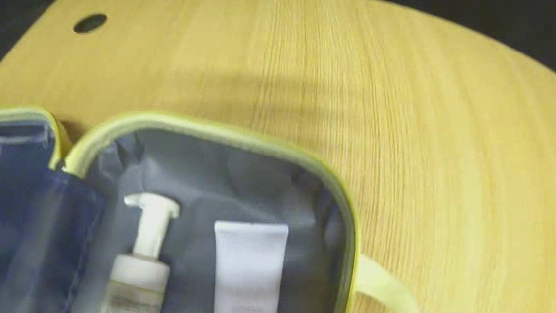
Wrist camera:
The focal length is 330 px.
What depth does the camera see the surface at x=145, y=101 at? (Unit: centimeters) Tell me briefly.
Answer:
The range from the camera to the surface at x=145, y=101 is 31.9 cm.
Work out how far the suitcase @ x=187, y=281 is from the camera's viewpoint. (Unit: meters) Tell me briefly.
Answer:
Seen from the camera, the suitcase @ x=187, y=281 lies at a depth of 0.216 m.
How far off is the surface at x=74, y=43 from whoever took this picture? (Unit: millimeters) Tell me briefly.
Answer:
The surface at x=74, y=43 sits 367 mm from the camera.
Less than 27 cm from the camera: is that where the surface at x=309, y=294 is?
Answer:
yes
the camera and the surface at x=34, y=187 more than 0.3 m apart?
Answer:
no
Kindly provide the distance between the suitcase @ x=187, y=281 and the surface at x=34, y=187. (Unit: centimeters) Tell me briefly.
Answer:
Taking depth into account, the suitcase @ x=187, y=281 and the surface at x=34, y=187 are 16.3 cm apart.
